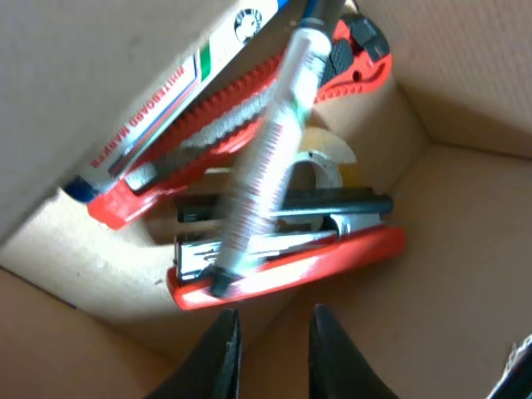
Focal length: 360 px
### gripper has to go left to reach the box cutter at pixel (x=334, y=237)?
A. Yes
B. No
B

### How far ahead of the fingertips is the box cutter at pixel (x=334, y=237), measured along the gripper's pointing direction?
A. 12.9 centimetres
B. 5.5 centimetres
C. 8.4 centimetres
B

